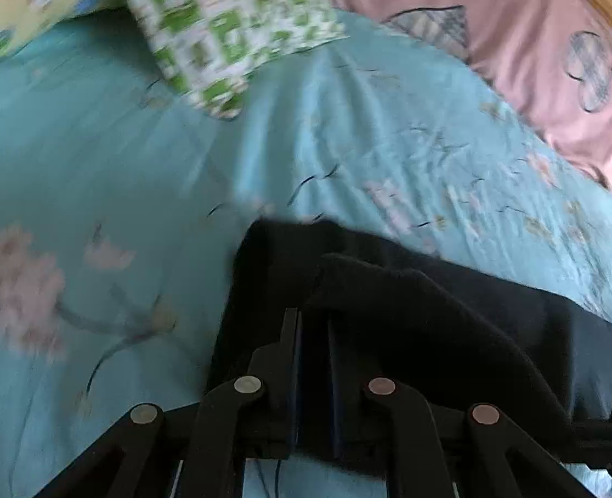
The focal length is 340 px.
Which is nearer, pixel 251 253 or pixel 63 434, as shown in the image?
pixel 63 434

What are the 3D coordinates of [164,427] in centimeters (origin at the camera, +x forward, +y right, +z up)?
(6.6, -3.3, -4.2)

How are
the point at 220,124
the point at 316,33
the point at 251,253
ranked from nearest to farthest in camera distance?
the point at 251,253
the point at 220,124
the point at 316,33

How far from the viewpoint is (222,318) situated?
150mm

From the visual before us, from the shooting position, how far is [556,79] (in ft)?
1.60

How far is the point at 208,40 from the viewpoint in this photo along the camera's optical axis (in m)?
0.23

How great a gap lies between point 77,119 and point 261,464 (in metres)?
0.24

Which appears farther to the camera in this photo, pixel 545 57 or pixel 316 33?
pixel 545 57

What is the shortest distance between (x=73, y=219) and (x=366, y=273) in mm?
150

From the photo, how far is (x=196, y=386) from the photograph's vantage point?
132 millimetres

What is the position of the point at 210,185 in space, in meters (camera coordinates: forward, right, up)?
(0.203, -0.060, 0.039)

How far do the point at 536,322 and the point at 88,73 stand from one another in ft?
1.38

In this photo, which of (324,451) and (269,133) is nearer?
(324,451)

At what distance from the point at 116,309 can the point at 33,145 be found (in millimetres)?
128

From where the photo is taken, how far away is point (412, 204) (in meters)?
0.28

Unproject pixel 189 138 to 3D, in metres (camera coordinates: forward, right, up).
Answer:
(0.221, -0.084, 0.078)

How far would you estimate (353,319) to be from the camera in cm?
11.0

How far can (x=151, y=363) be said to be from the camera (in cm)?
12.9

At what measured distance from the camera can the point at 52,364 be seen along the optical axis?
10.7 centimetres

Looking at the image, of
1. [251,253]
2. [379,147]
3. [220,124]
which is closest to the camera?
[251,253]

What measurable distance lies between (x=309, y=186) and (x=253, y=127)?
0.235ft

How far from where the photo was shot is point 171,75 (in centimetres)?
23.9

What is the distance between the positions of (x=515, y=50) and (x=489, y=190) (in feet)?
1.20
